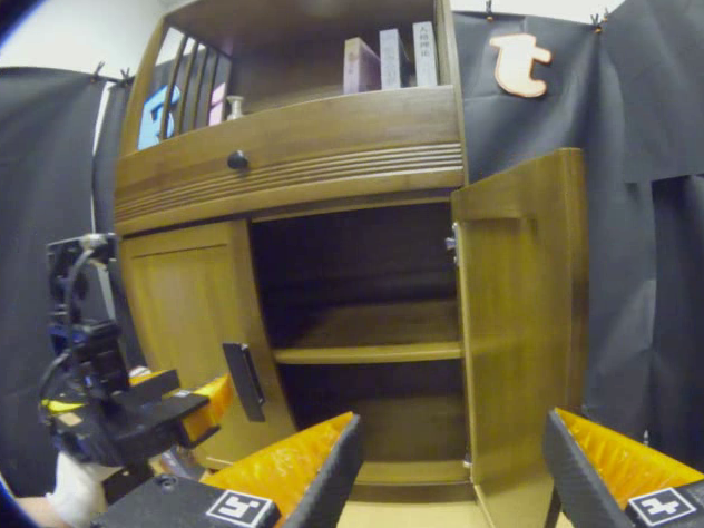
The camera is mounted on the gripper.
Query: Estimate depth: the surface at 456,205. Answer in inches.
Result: Its depth is about 14.2 inches.
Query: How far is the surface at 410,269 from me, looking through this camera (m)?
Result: I'd say 0.768 metres.
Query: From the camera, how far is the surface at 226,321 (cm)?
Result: Looks like 49.8 centimetres.
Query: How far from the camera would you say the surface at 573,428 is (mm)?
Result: I'd say 105 millimetres.
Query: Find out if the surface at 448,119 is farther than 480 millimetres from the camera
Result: no
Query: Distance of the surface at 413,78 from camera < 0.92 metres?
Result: yes
